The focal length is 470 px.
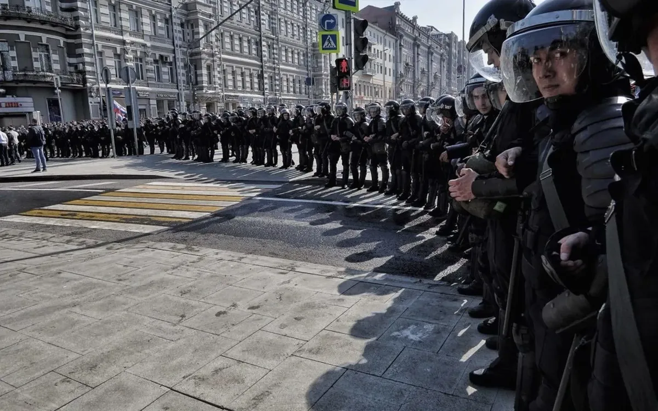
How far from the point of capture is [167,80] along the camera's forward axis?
4284 cm

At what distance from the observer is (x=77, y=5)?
34.7 metres

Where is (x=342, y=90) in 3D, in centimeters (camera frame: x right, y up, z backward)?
(35, 288, -1180)

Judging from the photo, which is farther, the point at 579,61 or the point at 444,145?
the point at 444,145

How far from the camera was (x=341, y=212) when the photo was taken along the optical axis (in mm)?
8570

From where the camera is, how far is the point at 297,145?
1455 cm

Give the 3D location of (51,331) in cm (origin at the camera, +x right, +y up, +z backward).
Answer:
(-222, -101, -379)

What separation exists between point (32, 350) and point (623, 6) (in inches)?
158

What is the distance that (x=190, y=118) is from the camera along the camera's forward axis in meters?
18.5

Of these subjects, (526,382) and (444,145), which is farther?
(444,145)

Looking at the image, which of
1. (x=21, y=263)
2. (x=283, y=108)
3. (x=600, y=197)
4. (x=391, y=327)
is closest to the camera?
(x=600, y=197)

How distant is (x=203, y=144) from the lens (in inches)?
694

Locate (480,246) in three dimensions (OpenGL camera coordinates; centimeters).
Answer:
(121, -33, -379)

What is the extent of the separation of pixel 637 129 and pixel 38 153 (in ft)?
63.9

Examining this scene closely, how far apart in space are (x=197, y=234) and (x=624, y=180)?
6.73 meters

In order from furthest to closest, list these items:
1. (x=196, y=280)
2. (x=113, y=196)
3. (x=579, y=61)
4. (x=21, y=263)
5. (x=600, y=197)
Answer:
(x=113, y=196) > (x=21, y=263) > (x=196, y=280) > (x=579, y=61) > (x=600, y=197)

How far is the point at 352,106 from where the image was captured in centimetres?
1338

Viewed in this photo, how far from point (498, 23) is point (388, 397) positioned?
8.31ft

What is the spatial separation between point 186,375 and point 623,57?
290cm

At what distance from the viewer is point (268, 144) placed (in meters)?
15.4

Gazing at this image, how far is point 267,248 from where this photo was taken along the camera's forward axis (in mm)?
6422

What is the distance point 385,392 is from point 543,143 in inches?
66.8
